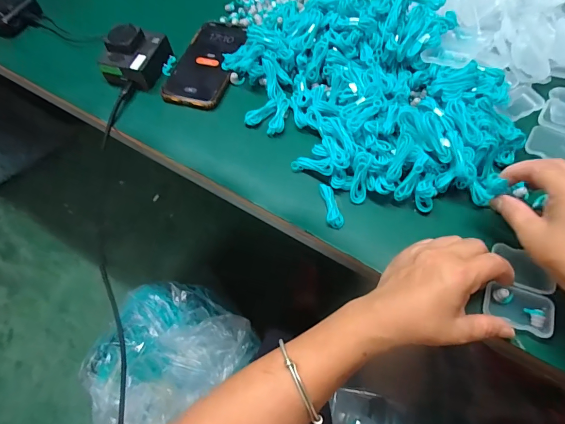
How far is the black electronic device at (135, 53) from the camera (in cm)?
48.9
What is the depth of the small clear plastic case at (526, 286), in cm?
33.1
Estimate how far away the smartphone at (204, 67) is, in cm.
49.9
